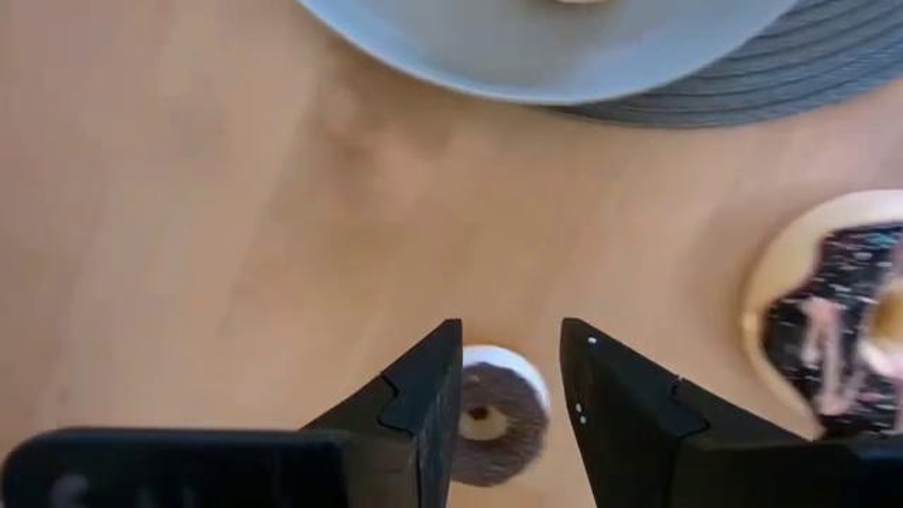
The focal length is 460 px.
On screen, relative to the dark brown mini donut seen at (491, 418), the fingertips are higher.
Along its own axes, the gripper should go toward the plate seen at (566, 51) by 0.023 metres to the right and 0.067 metres up.
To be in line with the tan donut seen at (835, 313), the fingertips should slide 0.106 metres to the right.
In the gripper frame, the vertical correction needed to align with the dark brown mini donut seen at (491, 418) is 0.058 metres down.
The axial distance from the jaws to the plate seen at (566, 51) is 0.052 metres.
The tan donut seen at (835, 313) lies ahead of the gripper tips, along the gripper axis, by 0.028 metres.
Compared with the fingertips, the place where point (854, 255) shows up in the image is higher.
